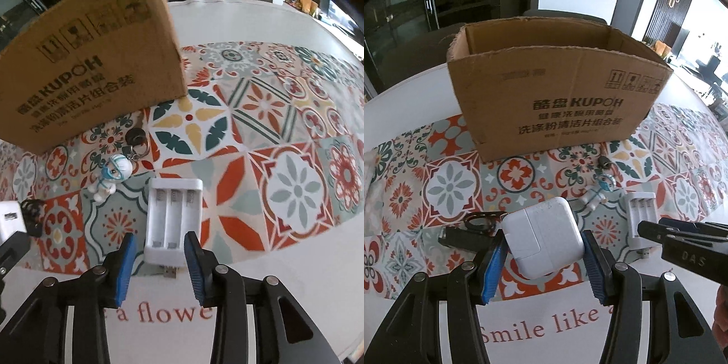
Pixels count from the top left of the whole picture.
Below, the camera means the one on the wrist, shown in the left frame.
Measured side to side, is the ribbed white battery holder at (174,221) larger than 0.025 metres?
Yes.
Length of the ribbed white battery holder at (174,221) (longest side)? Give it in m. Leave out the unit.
0.078
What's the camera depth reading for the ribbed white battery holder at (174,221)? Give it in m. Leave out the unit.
0.152
